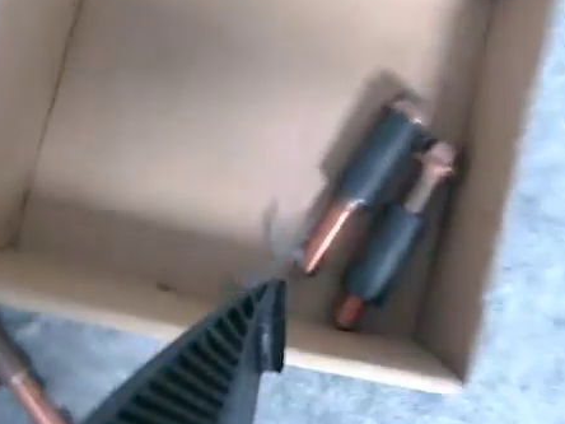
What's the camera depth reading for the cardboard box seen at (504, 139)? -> 7.5 in
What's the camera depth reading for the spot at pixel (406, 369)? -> 7.1 in
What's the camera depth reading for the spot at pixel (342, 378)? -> 8.9 in
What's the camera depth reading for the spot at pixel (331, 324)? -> 8.7 in
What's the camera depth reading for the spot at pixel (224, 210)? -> 8.8 in
